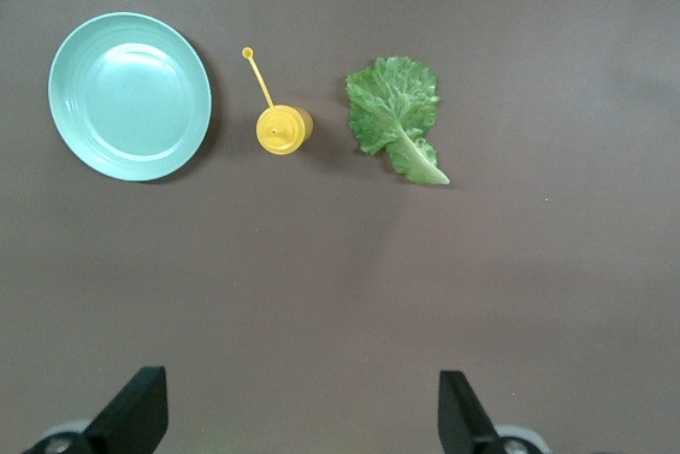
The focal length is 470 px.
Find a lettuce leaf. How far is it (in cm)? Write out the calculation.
Pixel: (391, 94)
Edge pixels: (387, 58), (401, 174)
Size in the image = sqrt((401 - 387)^2 + (174 - 58)^2) = 117 px
Real size ≈ 14.1 cm
Depth = focal length * real size / size in the image = 470 * 14.1 / 117 = 56.6 cm
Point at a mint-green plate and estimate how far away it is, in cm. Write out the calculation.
Pixel: (130, 94)
Edge pixels: (129, 13), (129, 180)
Size in the image = 180 - 13 = 167 px
Real size ≈ 19.8 cm
Depth = focal length * real size / size in the image = 470 * 19.8 / 167 = 55.7 cm
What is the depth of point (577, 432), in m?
0.668
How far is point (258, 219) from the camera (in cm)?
61.3
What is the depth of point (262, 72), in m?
0.577
